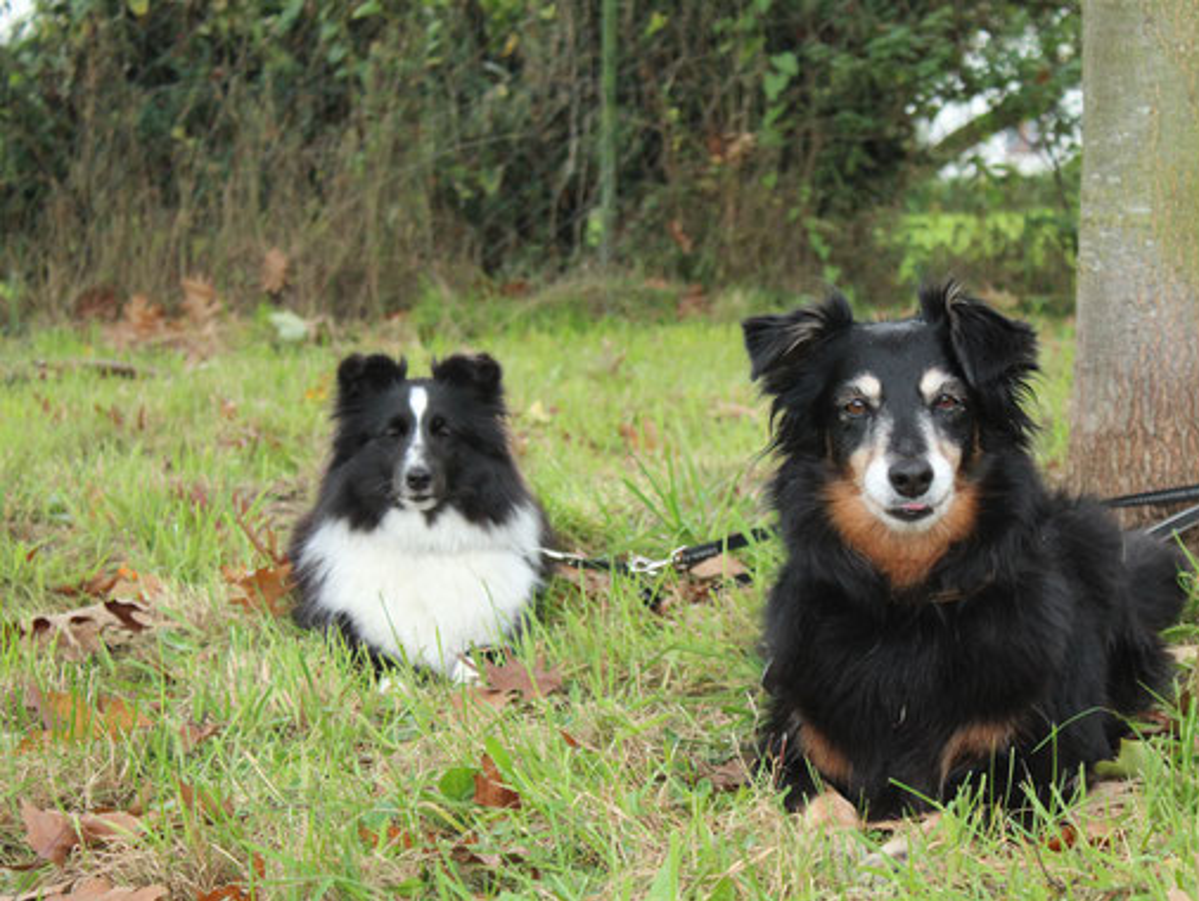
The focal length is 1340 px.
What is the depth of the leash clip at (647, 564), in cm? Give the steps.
Edges: (624, 561), (676, 555)
Actual span ≈ 15.7 cm
Apparent span = √((676 - 624)² + (561 - 555)²) = 52 px
Depth = focal length × actual span / apparent span = 1340 × 15.7 / 52 = 404.6 cm
